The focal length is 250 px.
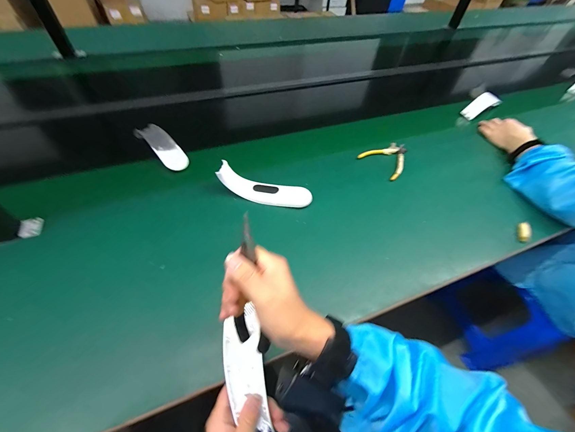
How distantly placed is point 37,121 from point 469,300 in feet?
5.236

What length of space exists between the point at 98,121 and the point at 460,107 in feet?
4.153

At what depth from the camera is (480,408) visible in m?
0.231

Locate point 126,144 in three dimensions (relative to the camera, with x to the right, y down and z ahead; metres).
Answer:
(-0.691, -0.305, 1.051)

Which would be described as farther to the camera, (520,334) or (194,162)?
(520,334)

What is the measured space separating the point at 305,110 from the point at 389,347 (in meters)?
1.867

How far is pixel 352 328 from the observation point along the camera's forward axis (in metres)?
0.269

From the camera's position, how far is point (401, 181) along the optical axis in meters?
0.604

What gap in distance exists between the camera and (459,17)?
1.535 metres

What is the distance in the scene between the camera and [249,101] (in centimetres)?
163.8

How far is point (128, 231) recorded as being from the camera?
586 mm

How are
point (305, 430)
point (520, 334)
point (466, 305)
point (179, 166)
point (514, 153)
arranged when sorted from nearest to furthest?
point (305, 430)
point (179, 166)
point (514, 153)
point (520, 334)
point (466, 305)

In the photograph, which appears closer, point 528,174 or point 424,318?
point 528,174

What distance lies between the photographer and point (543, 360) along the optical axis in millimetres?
1026

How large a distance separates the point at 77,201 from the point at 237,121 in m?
1.410

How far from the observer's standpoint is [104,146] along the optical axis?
38.74 inches

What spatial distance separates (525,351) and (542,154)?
688mm

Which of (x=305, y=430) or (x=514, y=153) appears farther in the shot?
(x=514, y=153)

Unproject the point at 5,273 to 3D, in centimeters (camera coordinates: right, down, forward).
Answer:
(-54.1, 11.0, 47.1)

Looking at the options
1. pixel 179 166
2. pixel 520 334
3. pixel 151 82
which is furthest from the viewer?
pixel 151 82

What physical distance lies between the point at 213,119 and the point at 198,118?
10.0cm

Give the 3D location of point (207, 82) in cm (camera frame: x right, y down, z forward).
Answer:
(-42.1, -70.5, 129.9)

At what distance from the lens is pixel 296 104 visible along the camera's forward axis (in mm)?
1806
